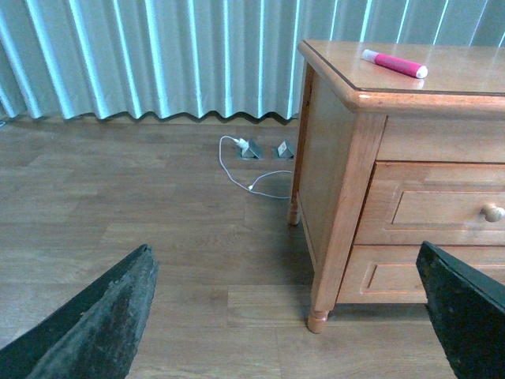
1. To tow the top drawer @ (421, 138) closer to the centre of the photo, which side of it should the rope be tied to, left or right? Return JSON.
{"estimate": "left"}
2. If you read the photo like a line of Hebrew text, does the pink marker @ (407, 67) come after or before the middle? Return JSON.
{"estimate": "before"}
